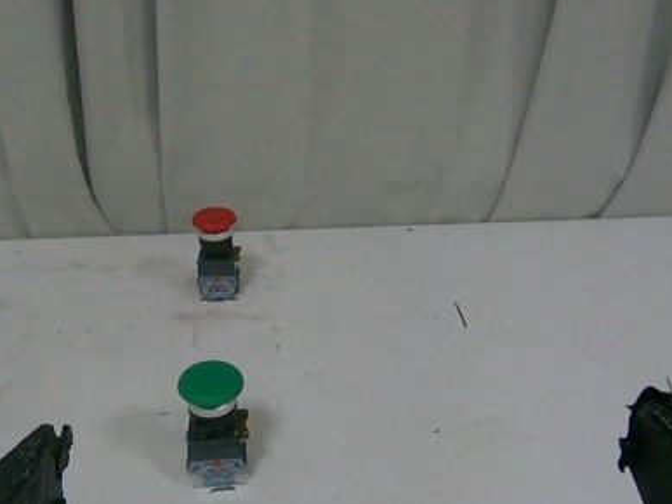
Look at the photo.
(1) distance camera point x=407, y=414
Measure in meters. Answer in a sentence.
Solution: The estimated depth of point x=407, y=414 from the camera is 0.487 m.
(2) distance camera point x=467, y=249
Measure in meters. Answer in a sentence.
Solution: The estimated depth of point x=467, y=249 from the camera is 0.696 m.
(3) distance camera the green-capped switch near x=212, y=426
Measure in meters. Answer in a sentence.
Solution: The estimated depth of the green-capped switch near x=212, y=426 from the camera is 0.390 m.
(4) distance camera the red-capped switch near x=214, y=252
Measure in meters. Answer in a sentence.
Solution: The estimated depth of the red-capped switch near x=214, y=252 from the camera is 0.581 m.
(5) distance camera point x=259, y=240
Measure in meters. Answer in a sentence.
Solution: The estimated depth of point x=259, y=240 from the camera is 0.699 m.
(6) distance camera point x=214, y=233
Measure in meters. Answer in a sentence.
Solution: The estimated depth of point x=214, y=233 from the camera is 0.567 m.
